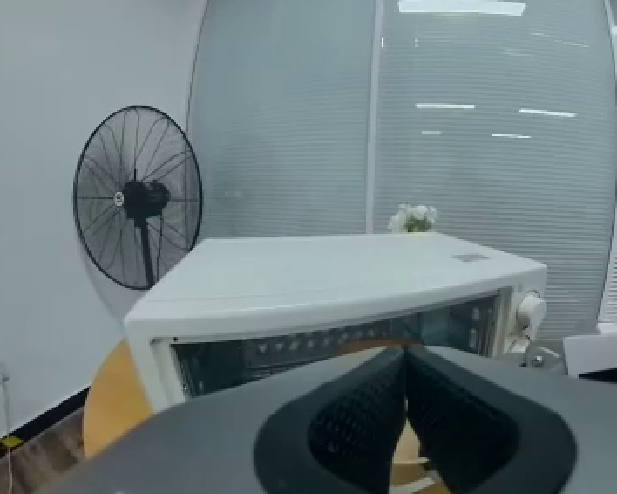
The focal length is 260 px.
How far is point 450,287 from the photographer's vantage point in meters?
0.215

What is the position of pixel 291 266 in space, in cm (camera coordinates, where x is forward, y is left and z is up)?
(29.2, 1.8, -2.1)

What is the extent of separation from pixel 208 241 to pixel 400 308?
0.990 feet

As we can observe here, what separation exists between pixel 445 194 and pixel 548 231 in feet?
1.496

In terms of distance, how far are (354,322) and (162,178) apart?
1.376m

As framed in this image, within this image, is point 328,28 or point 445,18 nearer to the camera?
point 445,18

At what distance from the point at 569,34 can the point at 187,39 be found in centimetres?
200.7

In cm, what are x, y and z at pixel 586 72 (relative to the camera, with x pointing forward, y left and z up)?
(51.1, -105.5, 69.4)

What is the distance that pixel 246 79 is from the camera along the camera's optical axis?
1.204 metres

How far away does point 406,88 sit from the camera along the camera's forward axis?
34.59 inches

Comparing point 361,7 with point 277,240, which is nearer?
point 277,240

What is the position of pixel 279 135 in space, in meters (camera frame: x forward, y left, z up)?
(1.175, 0.150, 0.503)

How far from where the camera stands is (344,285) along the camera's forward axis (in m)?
0.233

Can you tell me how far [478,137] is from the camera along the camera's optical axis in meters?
0.796

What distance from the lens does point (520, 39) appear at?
0.615 meters

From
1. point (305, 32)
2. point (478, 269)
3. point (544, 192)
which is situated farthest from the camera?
point (305, 32)

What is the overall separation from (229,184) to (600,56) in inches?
72.52

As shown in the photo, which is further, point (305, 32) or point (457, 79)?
point (305, 32)

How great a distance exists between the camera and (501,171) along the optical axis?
78.5cm

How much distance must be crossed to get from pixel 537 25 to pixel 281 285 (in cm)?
132.9

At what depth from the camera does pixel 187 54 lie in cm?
133.8

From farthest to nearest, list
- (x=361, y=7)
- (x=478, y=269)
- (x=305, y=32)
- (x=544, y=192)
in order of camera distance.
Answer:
1. (x=305, y=32)
2. (x=361, y=7)
3. (x=544, y=192)
4. (x=478, y=269)

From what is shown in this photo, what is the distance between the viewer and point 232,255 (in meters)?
0.332
